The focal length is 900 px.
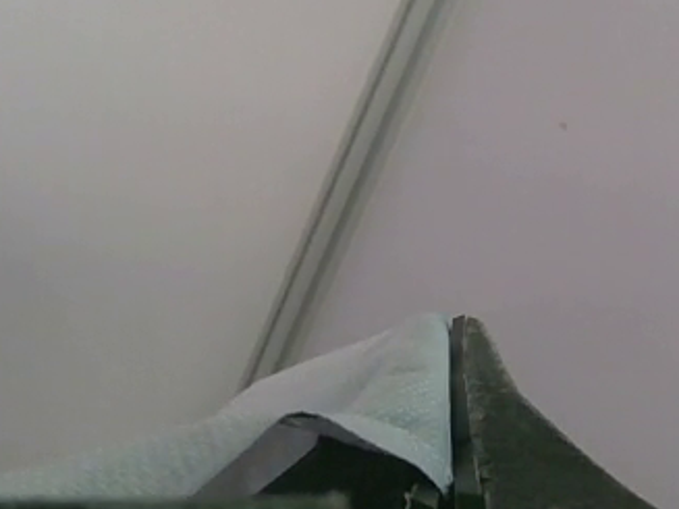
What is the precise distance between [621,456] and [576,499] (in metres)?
0.442

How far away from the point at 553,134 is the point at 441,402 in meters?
0.480

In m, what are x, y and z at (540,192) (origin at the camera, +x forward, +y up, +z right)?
(0.562, 0.040, 0.130)

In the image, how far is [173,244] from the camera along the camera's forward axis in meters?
0.749

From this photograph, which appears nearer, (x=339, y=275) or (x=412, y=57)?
(x=412, y=57)

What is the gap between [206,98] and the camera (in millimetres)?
684

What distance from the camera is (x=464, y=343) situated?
0.126 meters

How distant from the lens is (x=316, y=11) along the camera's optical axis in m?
0.671

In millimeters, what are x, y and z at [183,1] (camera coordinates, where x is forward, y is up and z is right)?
(635, 176, -106)

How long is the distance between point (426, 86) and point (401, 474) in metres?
0.621

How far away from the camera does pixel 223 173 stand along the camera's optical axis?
0.726 metres

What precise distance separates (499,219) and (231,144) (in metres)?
0.232

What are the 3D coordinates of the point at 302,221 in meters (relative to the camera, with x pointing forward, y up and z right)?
(0.780, 0.029, -0.029)

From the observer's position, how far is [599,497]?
0.074 meters

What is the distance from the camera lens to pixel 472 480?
8.1 cm

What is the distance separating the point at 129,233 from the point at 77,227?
39 millimetres

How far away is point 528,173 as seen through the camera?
57.4cm

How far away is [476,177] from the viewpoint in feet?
2.036

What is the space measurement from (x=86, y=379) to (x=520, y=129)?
17.32 inches
